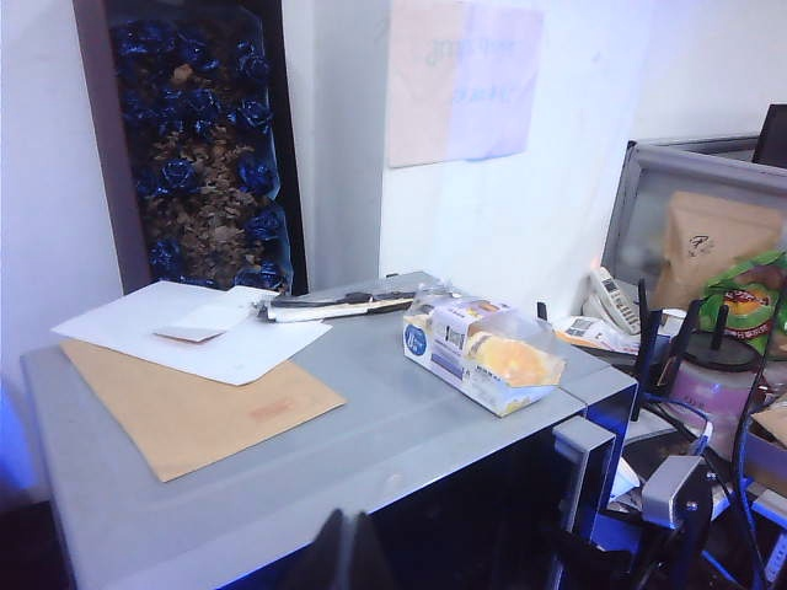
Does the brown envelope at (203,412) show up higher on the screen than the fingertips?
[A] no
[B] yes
B
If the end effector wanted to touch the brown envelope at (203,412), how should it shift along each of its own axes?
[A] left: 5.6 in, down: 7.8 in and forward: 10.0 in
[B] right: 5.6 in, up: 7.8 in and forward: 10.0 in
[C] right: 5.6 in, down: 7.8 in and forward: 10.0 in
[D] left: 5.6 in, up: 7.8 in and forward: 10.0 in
A
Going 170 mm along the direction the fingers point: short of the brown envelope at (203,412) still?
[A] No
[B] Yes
B
